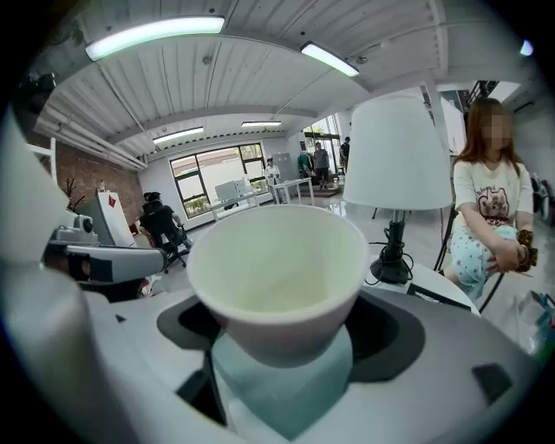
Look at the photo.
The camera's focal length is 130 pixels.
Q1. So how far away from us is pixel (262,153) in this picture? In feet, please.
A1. 15.7 ft

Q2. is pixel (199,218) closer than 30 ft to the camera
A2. yes

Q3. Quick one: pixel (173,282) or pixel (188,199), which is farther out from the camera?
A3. pixel (188,199)

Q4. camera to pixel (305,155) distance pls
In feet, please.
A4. 16.8 ft

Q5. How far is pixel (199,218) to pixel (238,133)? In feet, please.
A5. 10.7 ft

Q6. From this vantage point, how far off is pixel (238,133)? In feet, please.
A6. 13.2 ft

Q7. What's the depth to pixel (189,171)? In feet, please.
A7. 12.3 ft

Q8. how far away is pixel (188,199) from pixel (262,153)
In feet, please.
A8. 10.4 ft

